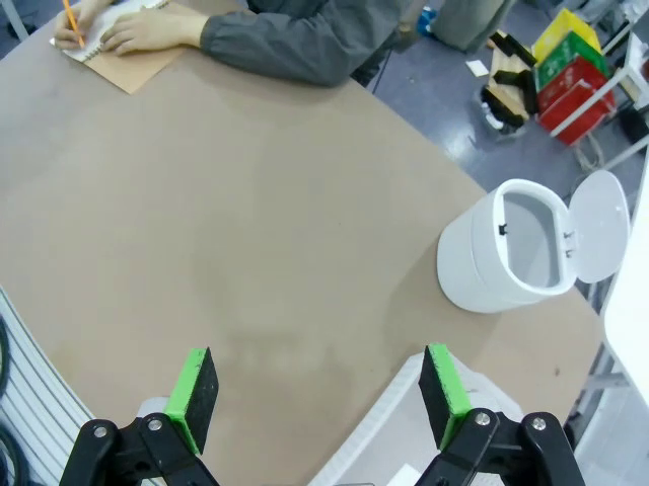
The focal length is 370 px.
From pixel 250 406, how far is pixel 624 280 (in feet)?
2.268

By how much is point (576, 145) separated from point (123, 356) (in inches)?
97.38

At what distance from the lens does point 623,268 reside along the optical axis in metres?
0.551

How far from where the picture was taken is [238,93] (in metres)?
0.497

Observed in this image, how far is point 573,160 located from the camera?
73.24 inches

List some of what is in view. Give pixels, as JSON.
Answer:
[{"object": "open-lidded bin", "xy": [506, 252]}]

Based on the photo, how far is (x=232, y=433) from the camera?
37.5 centimetres

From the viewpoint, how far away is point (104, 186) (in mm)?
425

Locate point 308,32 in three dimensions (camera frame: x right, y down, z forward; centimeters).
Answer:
(-2.3, -30.4, 44.5)

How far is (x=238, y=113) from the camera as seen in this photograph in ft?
1.602

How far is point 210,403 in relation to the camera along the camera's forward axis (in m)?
0.120

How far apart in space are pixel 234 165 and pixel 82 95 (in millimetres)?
296

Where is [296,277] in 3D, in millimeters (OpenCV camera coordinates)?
(-35, 30, 440)

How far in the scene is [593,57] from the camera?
1.645 meters

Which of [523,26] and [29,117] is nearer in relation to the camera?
[29,117]

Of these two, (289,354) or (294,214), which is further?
(294,214)

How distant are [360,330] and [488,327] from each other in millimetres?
184
